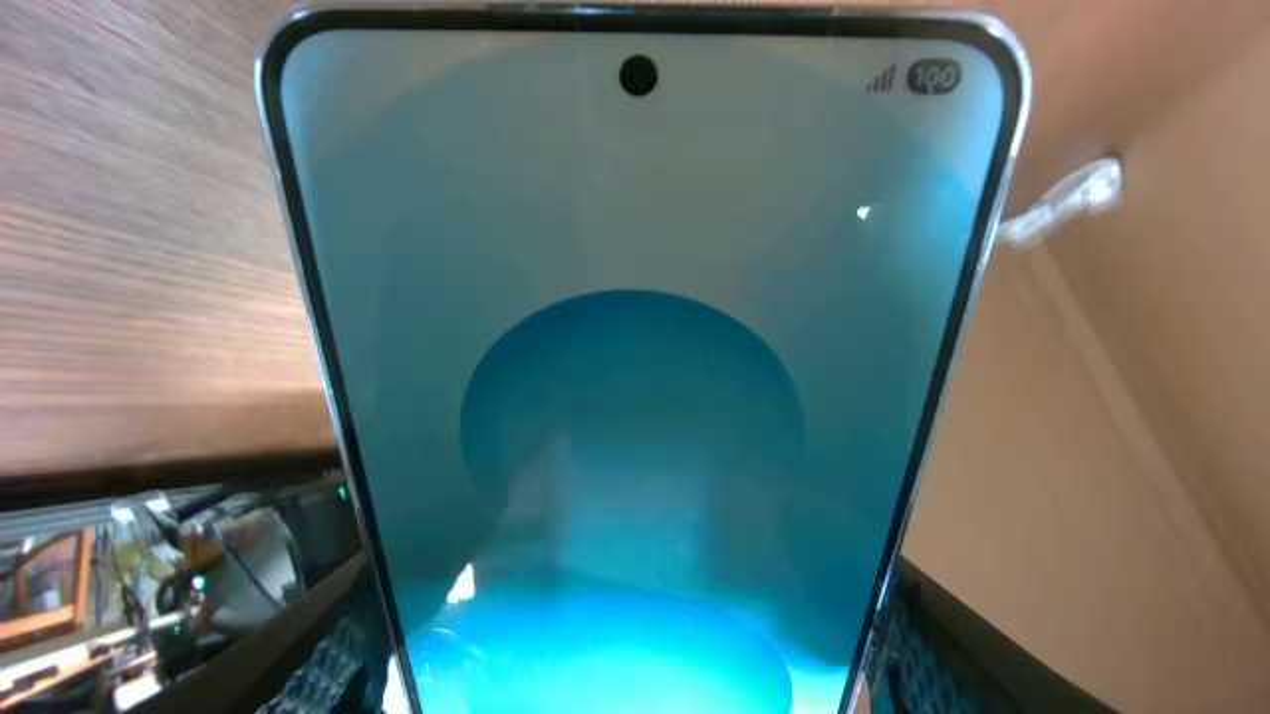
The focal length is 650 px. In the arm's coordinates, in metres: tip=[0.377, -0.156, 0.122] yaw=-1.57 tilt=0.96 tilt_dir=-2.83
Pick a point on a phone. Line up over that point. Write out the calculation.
Phone: pixel (645, 207)
Spot straight below the gripper: (629, 586)
Error right in the picture ≈ 0.018 m
Error up in the picture ≈ 0.040 m
Picture right, in the arm's axes = (cos(yaw), sin(yaw)) = (cos(-1.57), sin(-1.57)) = (0.001, -1.000)
Picture up, in the arm's axes = (-sin(yaw), cos(yaw)) = (1.000, 0.001)
Move = error right * picture right + error up * picture up = 0.018 * (0.001, -1.000) + 0.040 * (1.000, 0.001) = (0.040, -0.018) m
Target = tip + move = (0.377, -0.156) + (0.040, -0.018) = (0.417, -0.174) m
Length of the move = sqrt(0.040^2 + (-0.018)^2) = 0.044 m
Lined up to begin with (within 0.02 m)? 0.044 >= 0.02, so no
